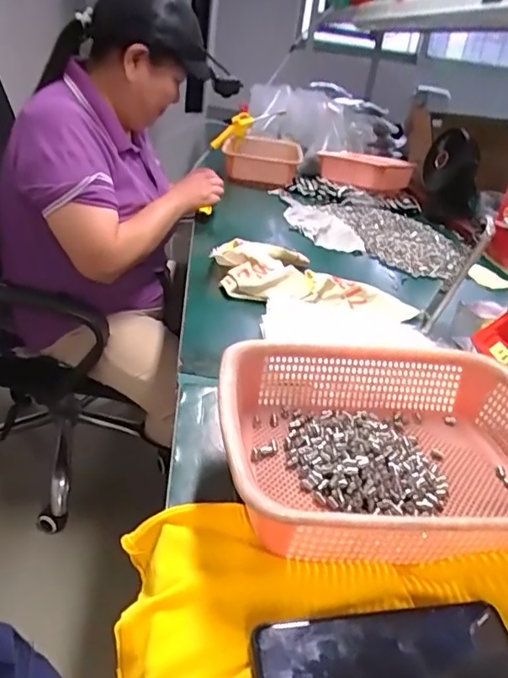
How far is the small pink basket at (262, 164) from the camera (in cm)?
145.8
